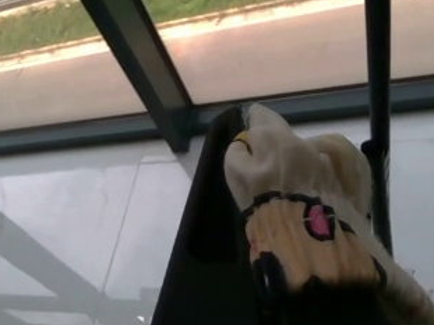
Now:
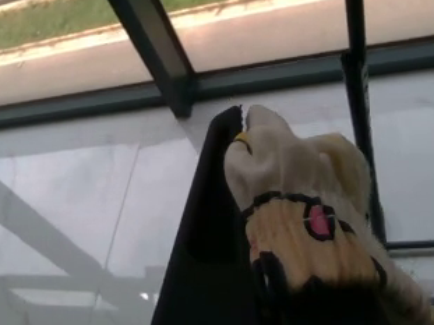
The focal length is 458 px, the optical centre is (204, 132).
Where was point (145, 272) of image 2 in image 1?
[141, 294]
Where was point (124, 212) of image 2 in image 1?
[123, 232]
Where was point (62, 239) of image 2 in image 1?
[59, 258]
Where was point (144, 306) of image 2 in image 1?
out of view
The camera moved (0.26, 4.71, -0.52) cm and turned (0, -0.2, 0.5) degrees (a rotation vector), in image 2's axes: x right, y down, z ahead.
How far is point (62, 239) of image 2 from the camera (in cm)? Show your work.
Match in image 1: (59, 258)
Lens distortion: small
Corrected for the turn = (59, 258) rotated by (0, 0.2, -0.5) degrees = (62, 259)
Parallax in y = 259 - 239 = 20 px
Pixels from centre = 259 - 132 = 127 px
Depth = (focal length × move down - pixels from centre × move ahead) / parallax = (458 × 4.71 - 127 × (-0.52)) / 20 = (2157.18 - (-66.04)) / 20 = 2223.22 / 20 = 111.2 cm
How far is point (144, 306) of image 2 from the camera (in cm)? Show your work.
Match in image 1: out of view, so can't triangulate
Depth ≈ 95.3 cm
